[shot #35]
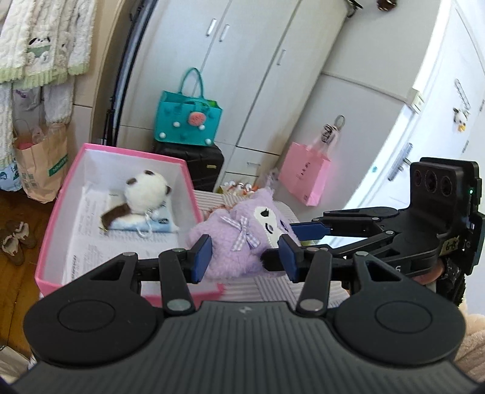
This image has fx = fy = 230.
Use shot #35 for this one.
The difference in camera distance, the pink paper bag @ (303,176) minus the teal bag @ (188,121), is 25.4 cm.
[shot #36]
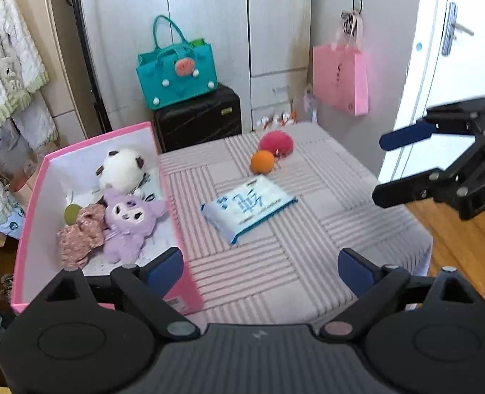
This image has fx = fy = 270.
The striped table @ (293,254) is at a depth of 35.6 cm.
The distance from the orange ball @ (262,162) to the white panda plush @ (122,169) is 23.4 cm.
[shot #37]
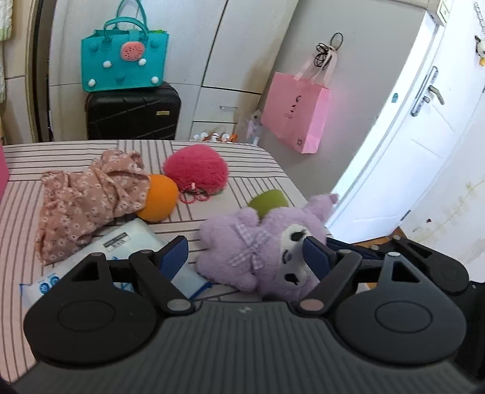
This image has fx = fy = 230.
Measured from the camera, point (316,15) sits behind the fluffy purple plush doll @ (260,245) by 61.4 cm.
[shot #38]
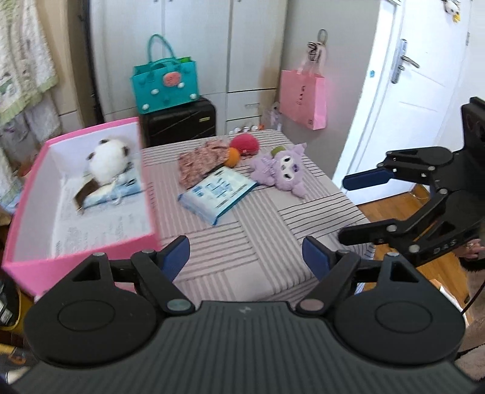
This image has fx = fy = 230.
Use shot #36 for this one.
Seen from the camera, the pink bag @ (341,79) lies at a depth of 99.6 cm.
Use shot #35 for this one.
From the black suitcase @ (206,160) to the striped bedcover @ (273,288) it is 79.8 cm.
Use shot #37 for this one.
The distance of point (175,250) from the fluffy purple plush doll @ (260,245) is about 6.5 cm.
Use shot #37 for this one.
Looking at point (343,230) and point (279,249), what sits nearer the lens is point (279,249).
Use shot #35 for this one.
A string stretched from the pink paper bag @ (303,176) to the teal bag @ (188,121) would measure 67.0 cm.
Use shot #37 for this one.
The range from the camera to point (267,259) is 15.5 cm.
